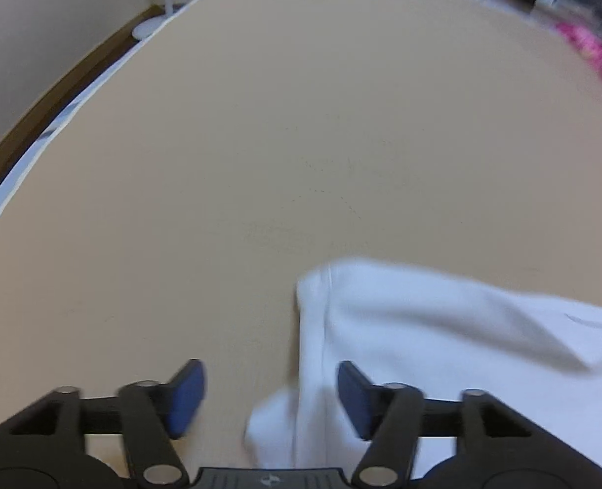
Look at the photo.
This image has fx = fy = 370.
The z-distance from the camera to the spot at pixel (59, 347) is 207 mm.
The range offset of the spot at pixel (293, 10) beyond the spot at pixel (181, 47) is 125 mm.
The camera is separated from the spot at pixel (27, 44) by 941 mm.
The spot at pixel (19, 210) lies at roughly 273 mm from the camera.
